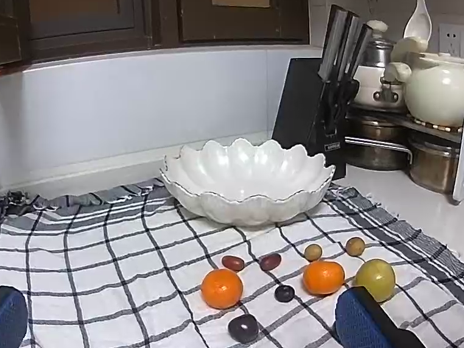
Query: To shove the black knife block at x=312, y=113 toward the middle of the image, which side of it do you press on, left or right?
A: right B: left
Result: A
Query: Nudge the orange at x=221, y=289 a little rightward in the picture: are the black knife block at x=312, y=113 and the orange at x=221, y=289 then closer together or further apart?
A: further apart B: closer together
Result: B
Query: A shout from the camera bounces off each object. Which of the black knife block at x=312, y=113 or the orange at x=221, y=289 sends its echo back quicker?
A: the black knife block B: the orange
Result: B
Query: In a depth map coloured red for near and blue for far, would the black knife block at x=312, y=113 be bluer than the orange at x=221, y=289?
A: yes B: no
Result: A
